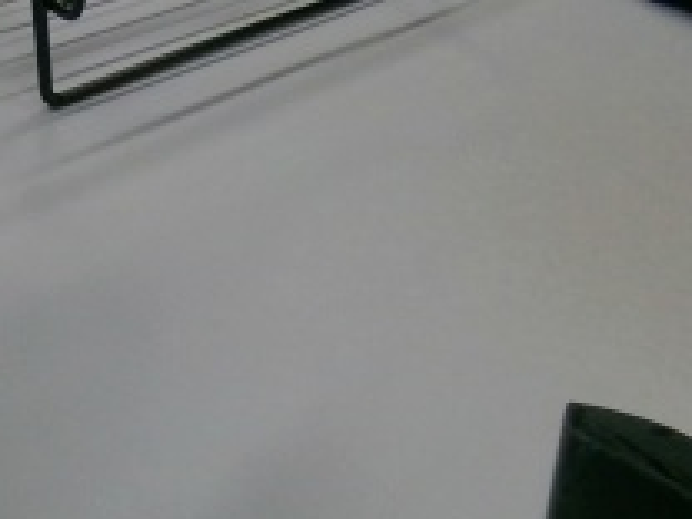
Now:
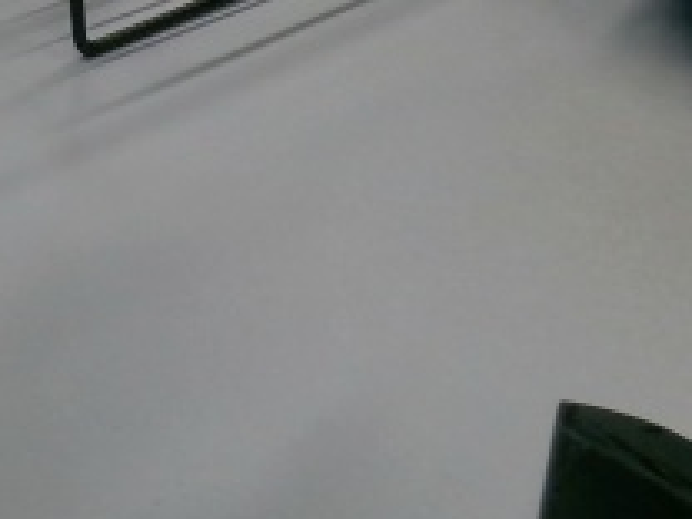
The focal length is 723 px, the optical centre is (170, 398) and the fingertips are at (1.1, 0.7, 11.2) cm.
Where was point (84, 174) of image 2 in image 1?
[50, 220]
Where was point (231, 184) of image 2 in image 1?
[193, 229]
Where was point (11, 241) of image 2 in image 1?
out of view
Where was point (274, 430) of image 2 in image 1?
[242, 452]
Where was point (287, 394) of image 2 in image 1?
[253, 418]
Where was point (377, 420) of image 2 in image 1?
[341, 442]
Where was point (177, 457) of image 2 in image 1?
[150, 480]
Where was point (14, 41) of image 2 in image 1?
out of view
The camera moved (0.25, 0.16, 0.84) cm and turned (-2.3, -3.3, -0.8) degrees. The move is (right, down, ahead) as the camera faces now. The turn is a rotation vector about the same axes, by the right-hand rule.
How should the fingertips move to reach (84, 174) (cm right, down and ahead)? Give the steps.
In image 1: (50, 220)
Lens distortion: small
With the camera's turn undone = (50, 220) rotated by (2.3, 3.3, 0.8) degrees = (94, 189)
Parallax in y = 189 − 174 = 15 px
Pixels from centre = 189 − 398 = -209 px
Depth = (focal length × move down − pixels from centre × move ahead) / parallax = (723 × 0.16 − (-209) × 0.84) / 15 = (115.68 − (-175.56)) / 15 = 291.24 / 15 = 19.4 cm
Right of the camera = (x − centre x) × depth / focal length = (84 − 170) × 19.4 / 723 = -2.3 cm
Down from the camera = (y − centre y) × depth / focal length = (174 − 398) × 19.4 / 723 = -6.0 cm
Offset = (right, down, depth) − fingertips = (-2.3, -6.0, 19.4) − (1.1, 0.7, 11.2) = (-3.4, -6.7, 8.2) cm
If I closed now, would that point be between the fingertips? no
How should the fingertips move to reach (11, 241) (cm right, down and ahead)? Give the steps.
In image 1: out of view, so can't triangulate
Depth by eye ≈ 17.8 cm
Right of the camera = (x − centre x) × depth / focal length = (11 − 170) × 17.8 / 723 = -3.9 cm
Down from the camera = (y − centre y) × depth / focal length = (241 − 398) × 17.8 / 723 = -3.9 cm
Offset = (right, down, depth) − fingertips = (-3.9, -3.9, 17.8) − (1.1, 0.7, 11.2) = (-5.0, -4.6, 6.6) cm
If I closed now, would that point be between the fingertips? no
